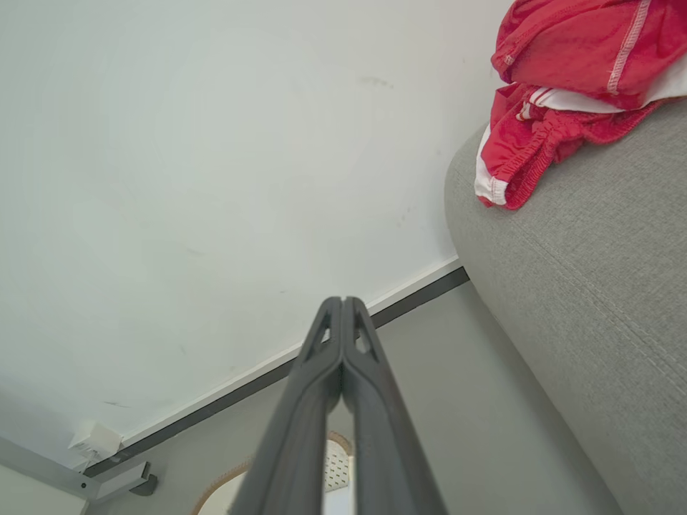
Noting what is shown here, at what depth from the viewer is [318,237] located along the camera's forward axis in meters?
0.66

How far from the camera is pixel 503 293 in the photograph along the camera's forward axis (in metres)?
0.33

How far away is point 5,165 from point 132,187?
193 millimetres

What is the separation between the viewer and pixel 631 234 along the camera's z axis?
0.701 feet

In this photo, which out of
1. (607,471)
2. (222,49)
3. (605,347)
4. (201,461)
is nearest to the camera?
(605,347)

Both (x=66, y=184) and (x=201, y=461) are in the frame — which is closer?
(x=66, y=184)

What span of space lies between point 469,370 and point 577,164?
40.6 centimetres

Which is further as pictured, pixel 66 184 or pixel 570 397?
pixel 66 184

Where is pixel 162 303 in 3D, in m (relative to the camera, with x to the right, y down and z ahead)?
(-0.365, 0.093, 0.699)

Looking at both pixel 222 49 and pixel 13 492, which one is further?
pixel 13 492

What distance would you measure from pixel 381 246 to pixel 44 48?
58.5 centimetres

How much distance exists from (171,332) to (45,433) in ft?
1.78

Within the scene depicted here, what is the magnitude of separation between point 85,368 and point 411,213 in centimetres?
79.5

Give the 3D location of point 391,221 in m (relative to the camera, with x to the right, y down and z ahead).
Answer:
(0.087, -0.067, 0.655)

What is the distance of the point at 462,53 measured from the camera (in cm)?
52.7

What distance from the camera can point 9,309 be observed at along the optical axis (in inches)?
26.39

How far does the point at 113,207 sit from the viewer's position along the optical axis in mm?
593

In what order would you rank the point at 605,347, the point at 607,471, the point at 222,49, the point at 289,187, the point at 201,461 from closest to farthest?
1. the point at 605,347
2. the point at 607,471
3. the point at 222,49
4. the point at 289,187
5. the point at 201,461

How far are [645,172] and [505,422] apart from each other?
1.303 feet

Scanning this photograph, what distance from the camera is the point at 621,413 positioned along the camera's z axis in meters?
0.19

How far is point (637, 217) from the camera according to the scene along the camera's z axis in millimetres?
216

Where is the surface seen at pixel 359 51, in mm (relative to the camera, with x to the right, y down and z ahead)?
(23, -293, 515)

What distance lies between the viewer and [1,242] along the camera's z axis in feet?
1.98
